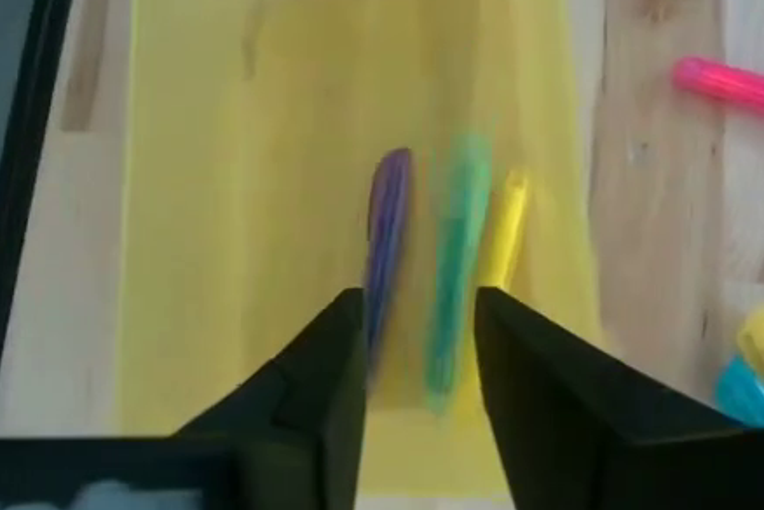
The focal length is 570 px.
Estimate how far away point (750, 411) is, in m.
0.17
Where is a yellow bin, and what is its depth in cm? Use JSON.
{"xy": [208, 119], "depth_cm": 23.4}
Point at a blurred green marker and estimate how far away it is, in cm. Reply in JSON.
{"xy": [459, 252], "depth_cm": 20.2}
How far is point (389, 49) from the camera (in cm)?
22.2
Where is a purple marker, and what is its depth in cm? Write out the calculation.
Pixel: (389, 217)
Opposite edges: (372, 371), (394, 148)
Size in pixels = sqrt((394 - 372)^2 + (371 - 148)^2) = 224 px
Physical size ≈ 8.1 cm
Depth = focal length * physical size / size in pixels = 570 * 8.1 / 224 = 20.6 cm
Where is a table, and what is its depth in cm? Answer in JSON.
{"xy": [660, 68], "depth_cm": 20.1}
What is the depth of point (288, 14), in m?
0.23
